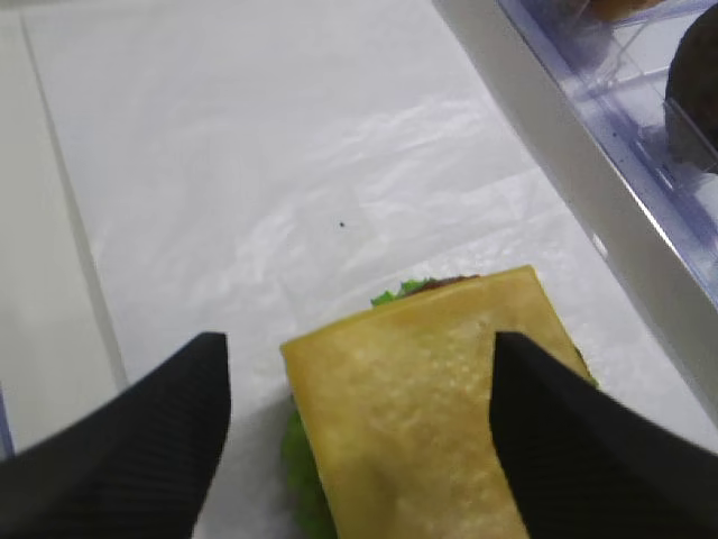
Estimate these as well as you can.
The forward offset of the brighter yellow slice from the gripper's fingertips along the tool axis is 3.1 cm.
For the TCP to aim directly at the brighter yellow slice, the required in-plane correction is 0.9 cm to the right and 2.5 cm down.
